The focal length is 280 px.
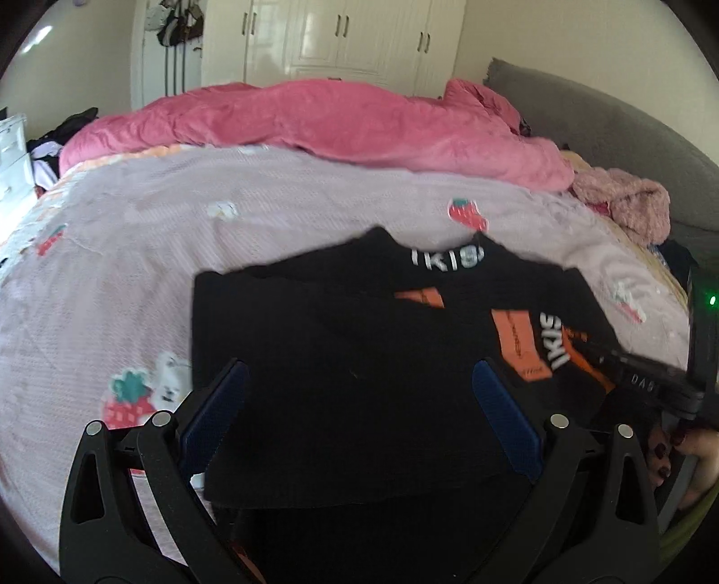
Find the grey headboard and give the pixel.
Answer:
[606,121]

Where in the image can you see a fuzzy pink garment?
(629, 207)

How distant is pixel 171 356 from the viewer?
0.504ft

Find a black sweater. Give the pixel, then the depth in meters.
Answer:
[337,359], 0.147 meters

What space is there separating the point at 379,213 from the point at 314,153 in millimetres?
198

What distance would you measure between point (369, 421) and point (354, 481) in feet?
0.109

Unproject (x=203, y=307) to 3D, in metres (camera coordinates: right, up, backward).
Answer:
(-0.105, -0.014, -0.165)

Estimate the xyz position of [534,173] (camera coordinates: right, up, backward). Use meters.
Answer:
(0.398, 0.257, -0.501)

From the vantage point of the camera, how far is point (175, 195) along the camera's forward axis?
0.926 feet

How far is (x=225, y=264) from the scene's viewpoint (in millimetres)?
223

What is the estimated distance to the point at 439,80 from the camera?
2.178 meters

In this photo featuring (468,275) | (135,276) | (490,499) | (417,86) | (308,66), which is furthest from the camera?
(417,86)

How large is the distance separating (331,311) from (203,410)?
0.352ft

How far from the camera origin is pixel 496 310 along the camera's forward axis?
0.732 ft

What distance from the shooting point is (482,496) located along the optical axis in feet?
0.362

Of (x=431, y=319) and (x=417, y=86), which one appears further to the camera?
(x=417, y=86)

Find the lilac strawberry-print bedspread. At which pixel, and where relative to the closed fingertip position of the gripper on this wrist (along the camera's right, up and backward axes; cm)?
(179, 234), offset (-18.2, 8.8, -10.4)

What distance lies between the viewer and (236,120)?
0.443m

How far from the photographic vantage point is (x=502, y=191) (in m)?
0.450

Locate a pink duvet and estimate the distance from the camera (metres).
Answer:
(314, 121), 0.432 metres

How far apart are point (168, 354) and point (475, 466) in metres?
0.206

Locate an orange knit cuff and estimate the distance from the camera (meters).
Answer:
[579,354], 0.178 meters

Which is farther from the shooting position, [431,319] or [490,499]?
[431,319]
